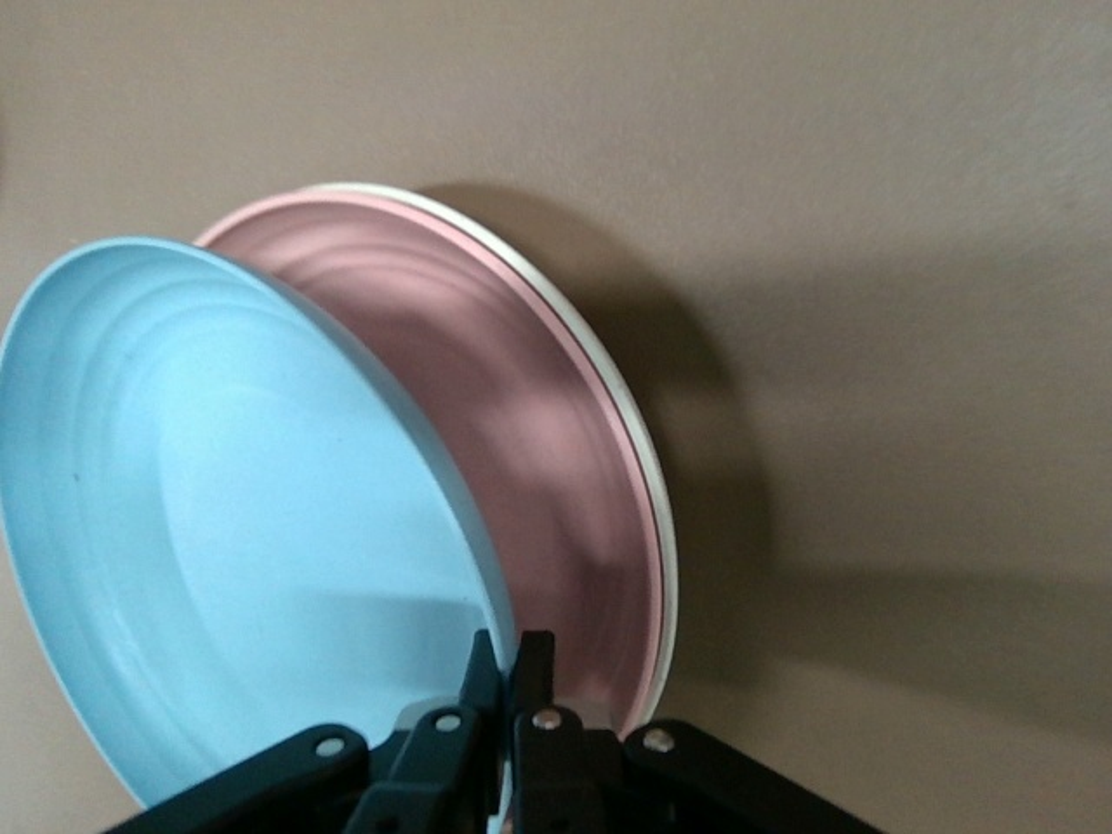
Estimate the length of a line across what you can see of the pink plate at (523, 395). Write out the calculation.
True size ≈ 15.6 cm
Edge pixels: (316, 188), (673, 637)
Size in the image = √((673 - 316)² + (637 - 188)²) = 574 px
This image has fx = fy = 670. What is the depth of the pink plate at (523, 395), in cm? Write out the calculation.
Distance = focal length · true size / size in the image = 670 · 15.6 / 574 = 18.2 cm
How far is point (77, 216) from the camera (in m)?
0.301
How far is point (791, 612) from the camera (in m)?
0.176
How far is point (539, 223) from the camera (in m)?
0.186
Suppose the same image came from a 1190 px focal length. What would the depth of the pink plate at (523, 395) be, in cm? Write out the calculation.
Distance = focal length · true size / size in the image = 1190 · 15.6 / 574 = 32.3 cm
